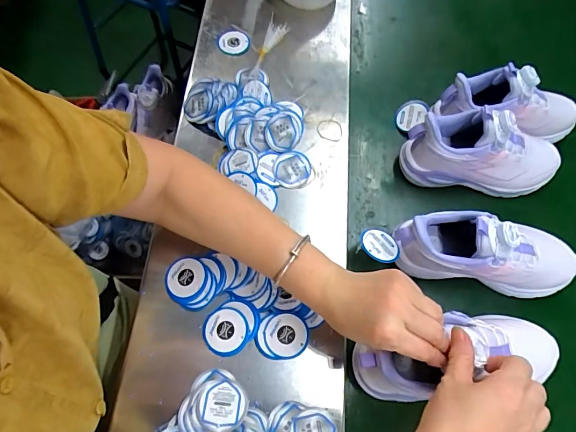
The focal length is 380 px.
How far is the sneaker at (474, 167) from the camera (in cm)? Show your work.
Edge pixels: (402, 144), (560, 165)
Actual span across the line of sight ≈ 20.4 cm
Apparent span = √((560 - 402)² + (165 - 144)²) = 159 px
Distance = focal length × actual span / apparent span = 380 × 20.4 / 159 = 48.8 cm
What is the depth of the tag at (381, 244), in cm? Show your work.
Edge pixels: (360, 246), (397, 246)
Actual span across the line of sight ≈ 4.5 cm
Apparent span = 397 - 360 = 37 px
Distance = focal length × actual span / apparent span = 380 × 4.5 / 37 = 46.2 cm
